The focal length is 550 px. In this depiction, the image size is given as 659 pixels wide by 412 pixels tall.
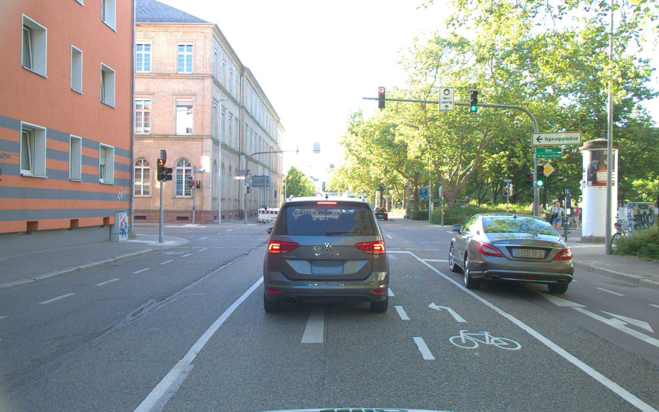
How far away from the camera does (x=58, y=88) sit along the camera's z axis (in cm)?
1668

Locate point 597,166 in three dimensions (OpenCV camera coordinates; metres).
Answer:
(11.10, -1.46, 23.43)

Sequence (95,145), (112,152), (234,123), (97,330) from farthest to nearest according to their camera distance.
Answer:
(234,123) → (112,152) → (95,145) → (97,330)

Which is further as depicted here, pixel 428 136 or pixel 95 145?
pixel 428 136

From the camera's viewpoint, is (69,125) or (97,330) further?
(69,125)

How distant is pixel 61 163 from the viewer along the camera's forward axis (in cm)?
1692

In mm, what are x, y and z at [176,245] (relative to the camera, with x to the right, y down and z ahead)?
(-5979, 1535, 20956)

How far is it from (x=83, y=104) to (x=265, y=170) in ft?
166

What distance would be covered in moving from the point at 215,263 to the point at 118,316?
7.02 metres

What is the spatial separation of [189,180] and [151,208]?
4095 millimetres

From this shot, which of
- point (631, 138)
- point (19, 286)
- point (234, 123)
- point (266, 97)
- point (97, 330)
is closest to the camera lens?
point (97, 330)

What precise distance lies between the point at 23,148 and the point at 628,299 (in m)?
14.8

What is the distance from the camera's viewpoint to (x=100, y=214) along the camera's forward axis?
19.6m

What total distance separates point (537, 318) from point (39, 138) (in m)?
14.4

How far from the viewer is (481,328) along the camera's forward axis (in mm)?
7036

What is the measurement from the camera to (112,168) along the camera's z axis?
828 inches

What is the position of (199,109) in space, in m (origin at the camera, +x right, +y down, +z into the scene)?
(-9.68, -6.36, 39.74)

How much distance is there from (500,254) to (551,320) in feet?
6.97

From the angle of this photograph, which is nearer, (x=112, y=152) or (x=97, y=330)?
(x=97, y=330)

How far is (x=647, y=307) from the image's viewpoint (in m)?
9.02

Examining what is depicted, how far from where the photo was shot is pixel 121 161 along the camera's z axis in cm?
2164

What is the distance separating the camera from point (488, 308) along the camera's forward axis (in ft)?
27.5

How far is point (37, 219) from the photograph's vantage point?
15.5 metres
